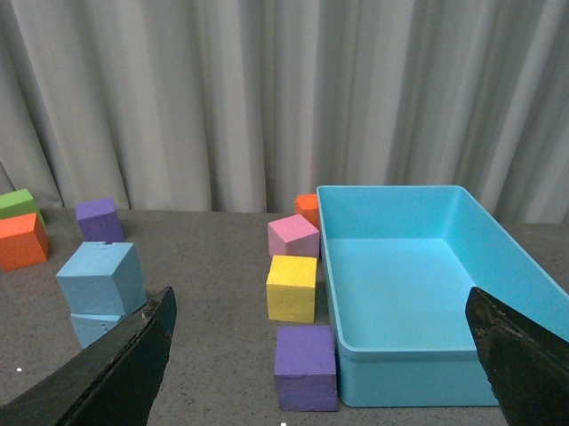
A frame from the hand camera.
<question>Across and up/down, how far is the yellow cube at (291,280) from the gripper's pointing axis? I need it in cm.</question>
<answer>left by 0.1 cm, down by 21.5 cm</answer>
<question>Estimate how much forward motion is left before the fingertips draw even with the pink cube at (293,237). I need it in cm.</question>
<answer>~36.1 cm</answer>
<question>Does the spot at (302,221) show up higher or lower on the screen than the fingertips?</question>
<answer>higher</answer>
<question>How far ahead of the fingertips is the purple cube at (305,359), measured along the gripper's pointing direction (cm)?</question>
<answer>~15.1 cm</answer>
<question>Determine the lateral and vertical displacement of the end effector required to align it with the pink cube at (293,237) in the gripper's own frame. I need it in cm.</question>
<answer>right by 0.4 cm, down by 21.7 cm</answer>
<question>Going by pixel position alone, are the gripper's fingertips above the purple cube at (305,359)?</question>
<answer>yes</answer>
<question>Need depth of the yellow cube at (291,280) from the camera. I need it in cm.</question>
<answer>~43.5 cm</answer>
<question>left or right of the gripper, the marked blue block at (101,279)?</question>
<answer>left</answer>
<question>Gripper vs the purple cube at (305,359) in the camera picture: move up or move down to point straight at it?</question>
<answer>down</answer>
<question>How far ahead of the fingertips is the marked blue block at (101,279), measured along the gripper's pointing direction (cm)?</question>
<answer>~21.4 cm</answer>
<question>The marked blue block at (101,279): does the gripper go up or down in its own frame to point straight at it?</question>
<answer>down</answer>
